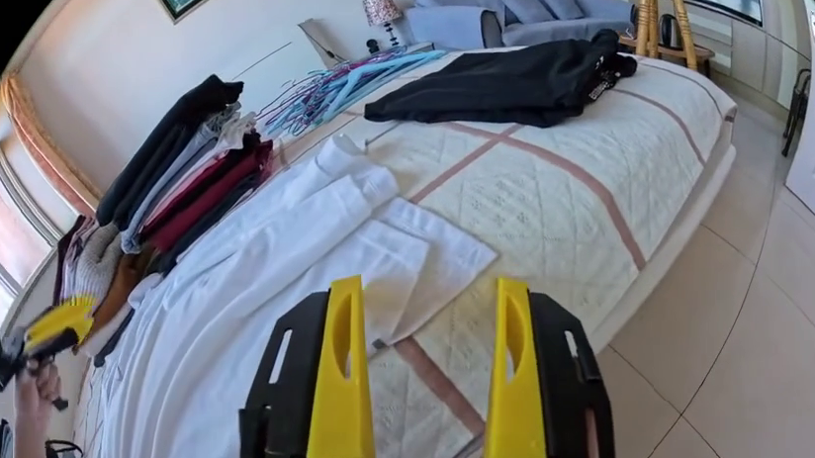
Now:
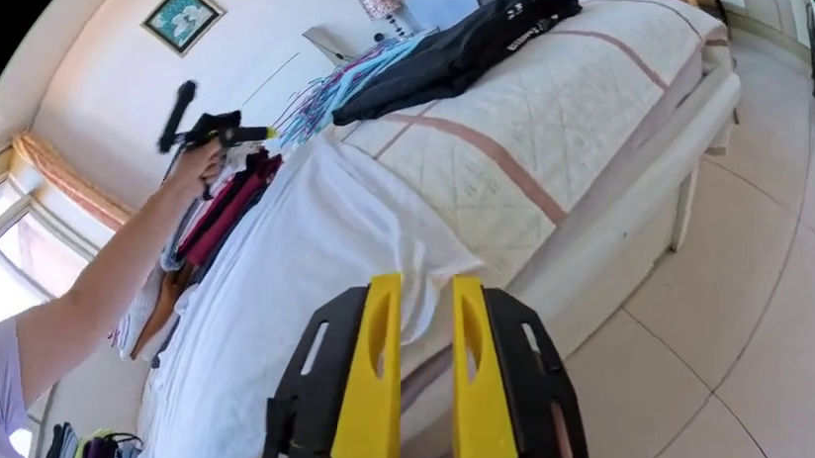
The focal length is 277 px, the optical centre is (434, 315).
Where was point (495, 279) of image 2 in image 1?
[597, 313]
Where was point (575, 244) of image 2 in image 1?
[637, 287]
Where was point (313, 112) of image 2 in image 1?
[312, 103]
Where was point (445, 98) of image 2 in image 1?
[531, 125]
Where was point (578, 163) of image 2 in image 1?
[655, 221]
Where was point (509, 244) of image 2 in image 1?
[610, 283]
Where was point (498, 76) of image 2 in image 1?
[587, 122]
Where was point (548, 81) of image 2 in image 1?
[636, 143]
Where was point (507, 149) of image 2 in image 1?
[614, 197]
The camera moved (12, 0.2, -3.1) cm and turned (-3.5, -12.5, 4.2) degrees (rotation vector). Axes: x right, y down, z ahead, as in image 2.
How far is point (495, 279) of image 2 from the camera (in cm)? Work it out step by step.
In image 1: (597, 313)
Lens distortion: too large to triangulate
Depth ~ 19.0 cm
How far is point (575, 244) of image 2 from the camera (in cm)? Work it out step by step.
In image 1: (637, 287)
Lens distortion: too large to triangulate
Depth ~ 20.6 cm
